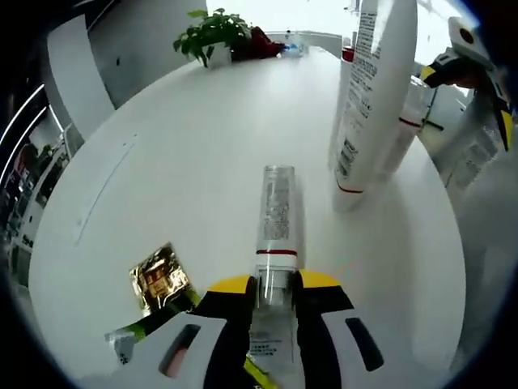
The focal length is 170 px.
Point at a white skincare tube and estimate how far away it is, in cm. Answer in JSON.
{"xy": [276, 254], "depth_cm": 10.8}
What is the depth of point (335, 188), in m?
0.138
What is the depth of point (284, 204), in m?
0.133
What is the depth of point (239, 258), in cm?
13.5
